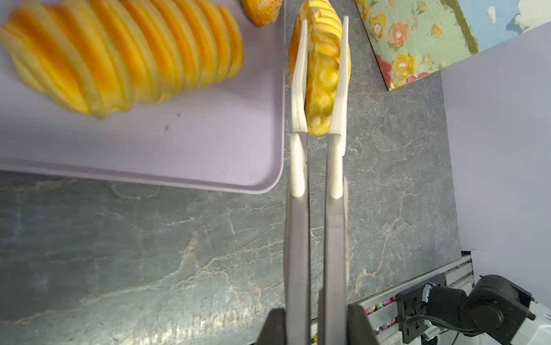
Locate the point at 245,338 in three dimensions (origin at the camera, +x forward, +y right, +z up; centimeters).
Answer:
(24.2, -2.5, -13.8)

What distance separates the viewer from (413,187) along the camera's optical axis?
48.6cm

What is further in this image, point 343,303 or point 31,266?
point 31,266

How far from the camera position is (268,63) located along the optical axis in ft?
0.969

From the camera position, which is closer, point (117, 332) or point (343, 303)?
point (343, 303)

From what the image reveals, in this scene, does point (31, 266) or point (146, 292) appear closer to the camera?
point (31, 266)

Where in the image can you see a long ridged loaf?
[321,75]

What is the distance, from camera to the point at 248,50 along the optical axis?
11.06 inches

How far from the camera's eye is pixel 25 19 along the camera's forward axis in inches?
6.21

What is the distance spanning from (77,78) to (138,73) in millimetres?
30

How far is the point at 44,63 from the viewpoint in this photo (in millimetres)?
156

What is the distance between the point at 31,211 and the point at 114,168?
4.7cm

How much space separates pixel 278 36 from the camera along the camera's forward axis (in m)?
0.310

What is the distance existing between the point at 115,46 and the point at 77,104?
0.038 m

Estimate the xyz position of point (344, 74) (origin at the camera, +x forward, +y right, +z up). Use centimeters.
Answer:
(12.2, 3.3, 4.3)

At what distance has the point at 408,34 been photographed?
394 millimetres

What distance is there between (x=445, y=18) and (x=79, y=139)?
44.3cm

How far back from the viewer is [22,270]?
0.170m
